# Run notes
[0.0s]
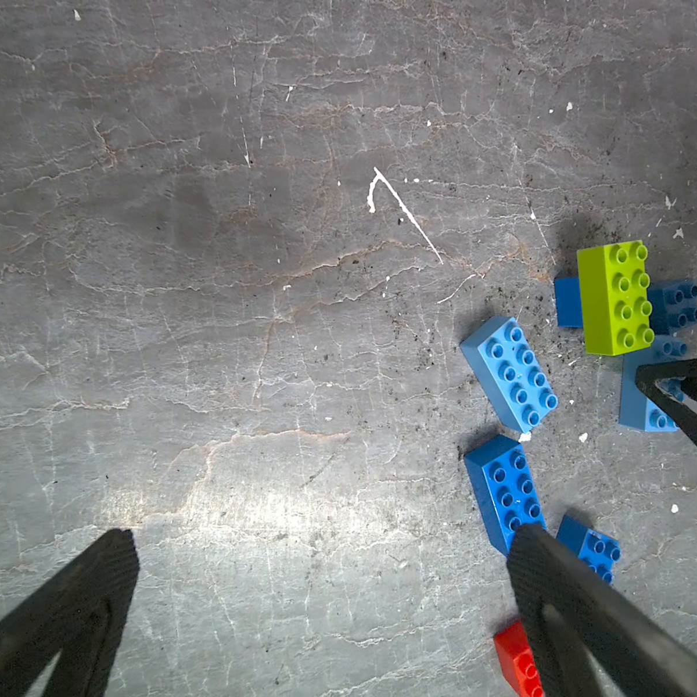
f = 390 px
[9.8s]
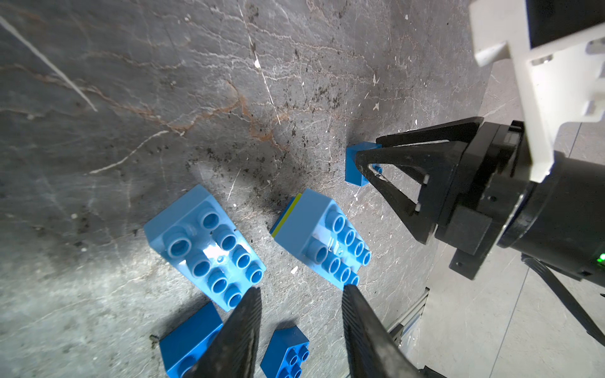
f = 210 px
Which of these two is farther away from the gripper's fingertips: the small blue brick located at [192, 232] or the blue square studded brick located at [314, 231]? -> small blue brick
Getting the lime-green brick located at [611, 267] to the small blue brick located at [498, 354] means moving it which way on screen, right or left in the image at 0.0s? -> left
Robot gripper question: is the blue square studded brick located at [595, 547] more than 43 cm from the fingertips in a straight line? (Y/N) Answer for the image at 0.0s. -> N.
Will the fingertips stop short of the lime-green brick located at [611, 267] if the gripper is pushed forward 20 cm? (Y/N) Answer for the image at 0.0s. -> N.
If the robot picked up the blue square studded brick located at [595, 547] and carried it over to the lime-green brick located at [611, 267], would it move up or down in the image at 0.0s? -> up
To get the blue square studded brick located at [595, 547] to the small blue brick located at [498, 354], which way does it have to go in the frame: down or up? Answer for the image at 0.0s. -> up
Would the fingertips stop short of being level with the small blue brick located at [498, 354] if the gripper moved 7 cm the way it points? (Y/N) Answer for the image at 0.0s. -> Y.
